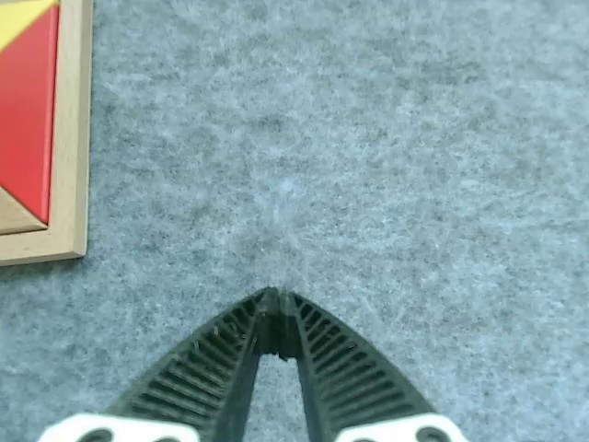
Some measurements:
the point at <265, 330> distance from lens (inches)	4.4
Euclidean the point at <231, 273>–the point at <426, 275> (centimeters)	7.0
